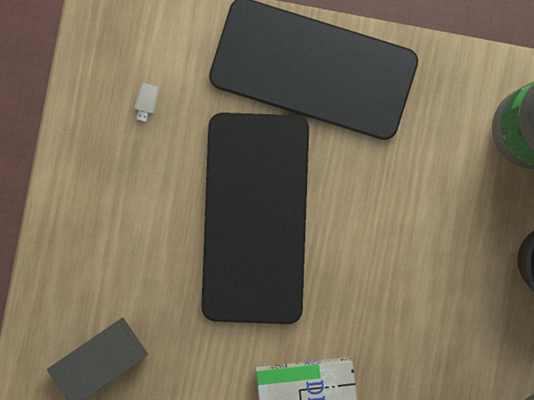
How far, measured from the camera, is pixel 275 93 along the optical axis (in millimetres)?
1057

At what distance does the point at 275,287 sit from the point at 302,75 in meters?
0.15

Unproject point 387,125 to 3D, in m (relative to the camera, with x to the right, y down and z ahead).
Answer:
(0.087, -0.054, 1.056)

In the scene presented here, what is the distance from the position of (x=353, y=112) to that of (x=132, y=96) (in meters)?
0.16

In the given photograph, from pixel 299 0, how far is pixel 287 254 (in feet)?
3.04

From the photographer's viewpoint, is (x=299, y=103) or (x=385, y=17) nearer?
(x=299, y=103)

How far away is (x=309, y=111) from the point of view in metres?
1.06

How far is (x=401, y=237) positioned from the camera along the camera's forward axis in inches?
41.87

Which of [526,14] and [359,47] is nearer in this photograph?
[359,47]

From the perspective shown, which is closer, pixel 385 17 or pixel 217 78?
pixel 217 78

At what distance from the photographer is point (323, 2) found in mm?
1929

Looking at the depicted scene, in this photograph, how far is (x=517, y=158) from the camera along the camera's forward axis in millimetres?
1025

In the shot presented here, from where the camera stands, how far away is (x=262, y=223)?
1056 mm

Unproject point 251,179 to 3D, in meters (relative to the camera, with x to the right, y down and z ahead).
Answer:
(-0.011, -0.015, 1.056)

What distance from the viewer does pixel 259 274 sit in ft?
3.46

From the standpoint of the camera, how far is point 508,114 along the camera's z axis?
0.99 meters

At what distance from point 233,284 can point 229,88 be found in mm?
142
